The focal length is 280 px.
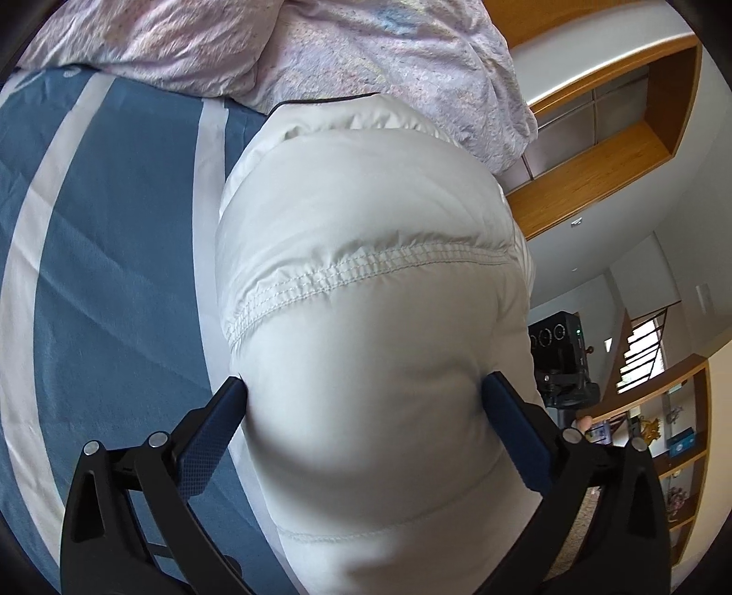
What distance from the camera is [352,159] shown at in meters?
0.117

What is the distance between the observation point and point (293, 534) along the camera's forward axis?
0.083 meters

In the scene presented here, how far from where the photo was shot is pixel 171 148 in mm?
158

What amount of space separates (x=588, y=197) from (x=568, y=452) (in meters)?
1.652

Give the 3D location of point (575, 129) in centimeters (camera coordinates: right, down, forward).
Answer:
(106.4, -84.9, 92.8)

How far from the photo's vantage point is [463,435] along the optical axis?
3.69 inches

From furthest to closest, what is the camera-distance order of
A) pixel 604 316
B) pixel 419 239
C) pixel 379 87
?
pixel 604 316 → pixel 379 87 → pixel 419 239

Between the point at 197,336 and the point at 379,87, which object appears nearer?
the point at 197,336

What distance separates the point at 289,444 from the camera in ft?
0.285

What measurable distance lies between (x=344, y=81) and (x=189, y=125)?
179mm

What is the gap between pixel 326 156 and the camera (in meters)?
0.119

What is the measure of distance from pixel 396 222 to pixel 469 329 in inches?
2.01

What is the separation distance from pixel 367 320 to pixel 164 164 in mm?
187

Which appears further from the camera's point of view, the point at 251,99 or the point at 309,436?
the point at 251,99

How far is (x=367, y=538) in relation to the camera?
0.242 feet

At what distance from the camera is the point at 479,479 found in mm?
90

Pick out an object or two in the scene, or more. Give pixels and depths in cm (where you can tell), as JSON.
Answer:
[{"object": "folded pale beige puffer jacket", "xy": [366, 284], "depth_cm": 9.8}, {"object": "crumpled lilac duvet", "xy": [320, 50]}]

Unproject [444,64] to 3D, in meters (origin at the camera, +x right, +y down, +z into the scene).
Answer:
(0.108, -0.314, 0.271)
